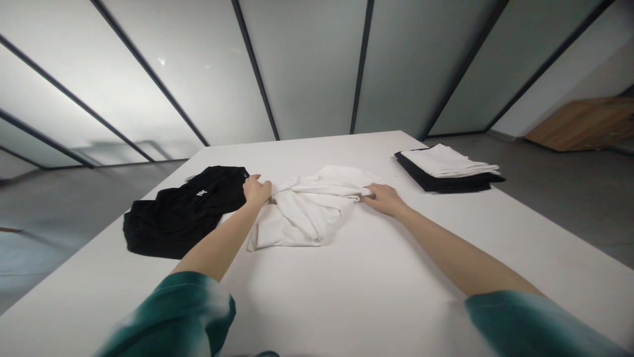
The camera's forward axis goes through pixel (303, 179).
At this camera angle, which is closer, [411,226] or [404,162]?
[411,226]

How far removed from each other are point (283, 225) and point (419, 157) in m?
0.554

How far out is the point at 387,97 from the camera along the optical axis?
1700 mm

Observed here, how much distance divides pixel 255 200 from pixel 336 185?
0.258m

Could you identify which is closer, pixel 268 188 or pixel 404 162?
pixel 268 188

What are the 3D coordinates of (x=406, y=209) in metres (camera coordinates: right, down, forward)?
(0.254, 0.099, 0.380)

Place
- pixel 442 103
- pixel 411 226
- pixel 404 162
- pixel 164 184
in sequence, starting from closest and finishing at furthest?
pixel 411 226
pixel 404 162
pixel 164 184
pixel 442 103

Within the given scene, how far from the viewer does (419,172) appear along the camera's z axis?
20.11 inches

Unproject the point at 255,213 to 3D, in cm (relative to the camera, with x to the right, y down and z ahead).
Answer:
(-12.3, 11.4, 39.2)

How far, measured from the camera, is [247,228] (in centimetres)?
36.5

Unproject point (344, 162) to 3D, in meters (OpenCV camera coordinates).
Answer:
(0.175, -0.099, 0.657)

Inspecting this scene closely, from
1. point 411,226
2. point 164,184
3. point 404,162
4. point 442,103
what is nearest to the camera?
point 411,226

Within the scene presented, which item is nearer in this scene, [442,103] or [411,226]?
[411,226]

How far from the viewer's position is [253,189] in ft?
1.404

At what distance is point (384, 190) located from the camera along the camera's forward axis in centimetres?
44.7

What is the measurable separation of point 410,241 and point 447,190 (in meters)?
0.276

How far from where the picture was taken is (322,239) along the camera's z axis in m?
0.358

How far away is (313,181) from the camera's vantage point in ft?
1.766

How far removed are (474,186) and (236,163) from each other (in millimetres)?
904

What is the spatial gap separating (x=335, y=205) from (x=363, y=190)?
0.113 metres

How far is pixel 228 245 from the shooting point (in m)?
0.311

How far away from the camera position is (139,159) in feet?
8.347

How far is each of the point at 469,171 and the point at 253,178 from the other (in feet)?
2.048
